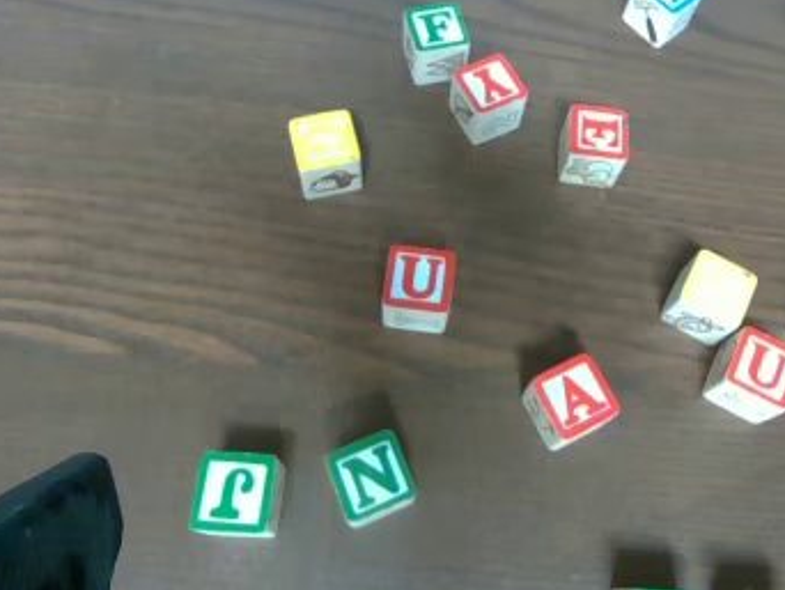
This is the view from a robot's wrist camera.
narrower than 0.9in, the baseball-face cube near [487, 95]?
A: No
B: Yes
A
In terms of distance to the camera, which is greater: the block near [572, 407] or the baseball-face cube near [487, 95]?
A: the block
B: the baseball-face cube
B
